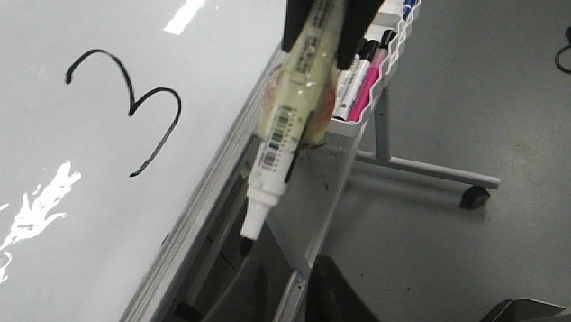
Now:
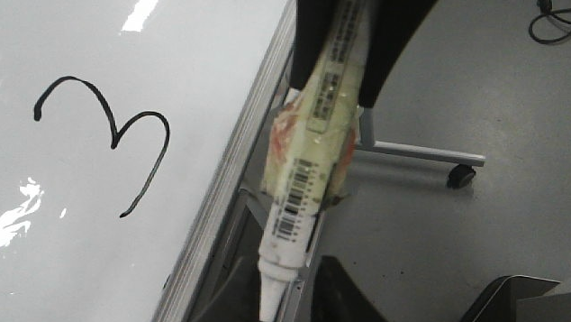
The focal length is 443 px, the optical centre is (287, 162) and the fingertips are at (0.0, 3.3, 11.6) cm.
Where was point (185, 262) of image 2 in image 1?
[183, 223]
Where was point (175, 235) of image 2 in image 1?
[177, 199]
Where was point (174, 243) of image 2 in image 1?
[175, 206]
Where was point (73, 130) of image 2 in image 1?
[97, 96]
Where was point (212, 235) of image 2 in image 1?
[210, 204]
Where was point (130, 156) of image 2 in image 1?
[144, 124]
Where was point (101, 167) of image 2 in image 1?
[117, 131]
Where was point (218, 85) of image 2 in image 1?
[229, 73]
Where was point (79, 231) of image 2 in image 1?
[93, 184]
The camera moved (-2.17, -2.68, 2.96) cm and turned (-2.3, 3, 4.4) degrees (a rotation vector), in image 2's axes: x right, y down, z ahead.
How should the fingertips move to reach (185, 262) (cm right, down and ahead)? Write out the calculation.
In image 1: (183, 223)
Lens distortion: small
Without the rotation = (183, 223) rotated by (2.3, -3, -4.4) degrees = (163, 214)
Parallax in y = 214 - 262 = -48 px
Pixels from centre = 214 - 162 = 52 px
Depth = (focal length × move down - pixels from centre × move ahead) / parallax = (443 × (-2.68) - 52 × 2.96) / (-48) = (-1187.24 - 153.92) / (-48) = -1341.16 / (-48) = 27.9 cm
Right of the camera = (x - centre x) × depth / focal length = (185 - 287) × 27.9 / 443 = -6.4 cm
Down from the camera = (y - centre y) × depth / focal length = (262 - 162) × 27.9 / 443 = 6.3 cm
From the fingertips = (right, down, depth) - fingertips = (-6.4, 6.3, 27.9) - (0.0, 3.3, 11.6) = (-6.4, 3.0, 16.3) cm
Would the fingertips close on that exact spot? no
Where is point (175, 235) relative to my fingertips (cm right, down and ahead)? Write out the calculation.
In image 1: (177, 199)
Lens distortion: small
Without the rotation = (177, 199) rotated by (2.3, -3, -4.4) degrees = (155, 191)
Parallax in y = 191 - 235 = -44 px
Pixels from centre = 191 - 162 = 29 px
Depth = (focal length × move down - pixels from centre × move ahead) / parallax = (443 × (-2.68) - 29 × 2.96) / (-44) = (-1187.24 - 85.84) / (-44) = -1273.08 / (-44) = 28.9 cm
Right of the camera = (x - centre x) × depth / focal length = (175 - 287) × 28.9 / 443 = -7.3 cm
Down from the camera = (y - centre y) × depth / focal length = (235 - 162) × 28.9 / 443 = 4.8 cm
From the fingertips = (right, down, depth) - fingertips = (-7.3, 4.8, 28.9) - (0.0, 3.3, 11.6) = (-7.3, 1.5, 17.3) cm
Would the fingertips close on that exact spot? no
